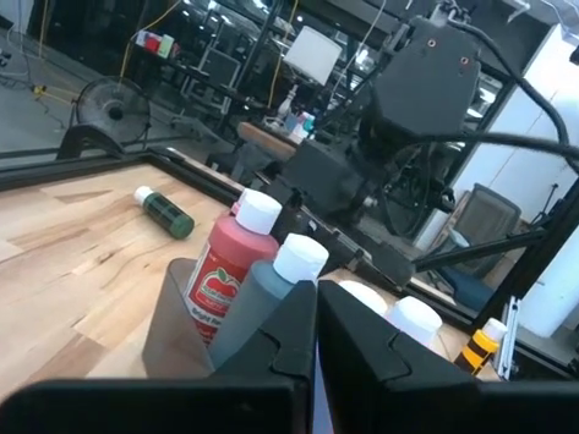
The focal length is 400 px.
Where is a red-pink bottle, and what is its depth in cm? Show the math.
Position in the image: (241, 243)
Edges: (190, 311), (274, 201)
Apparent span = √((274 - 190)² + (311 - 201)²) = 138 px
Physical span ≈ 9.5 cm
Depth = focal length × physical span / apparent span = 400 × 9.5 / 138 = 27.5 cm
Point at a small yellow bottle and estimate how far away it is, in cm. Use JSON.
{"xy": [481, 347], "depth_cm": 54.1}
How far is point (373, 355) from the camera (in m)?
0.07
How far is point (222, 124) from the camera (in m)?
3.61
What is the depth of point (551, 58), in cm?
330.1
